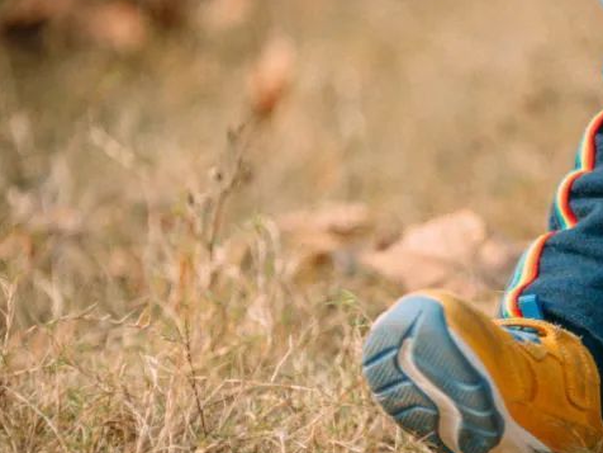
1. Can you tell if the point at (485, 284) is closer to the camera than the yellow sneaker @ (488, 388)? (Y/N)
N.
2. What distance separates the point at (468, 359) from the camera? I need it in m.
Approximately 0.831 m.
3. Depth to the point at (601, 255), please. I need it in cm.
92.7 cm or so.
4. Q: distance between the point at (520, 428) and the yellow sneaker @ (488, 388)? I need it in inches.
About 1.1 in, straight-line.
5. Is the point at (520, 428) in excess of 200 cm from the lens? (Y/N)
N.
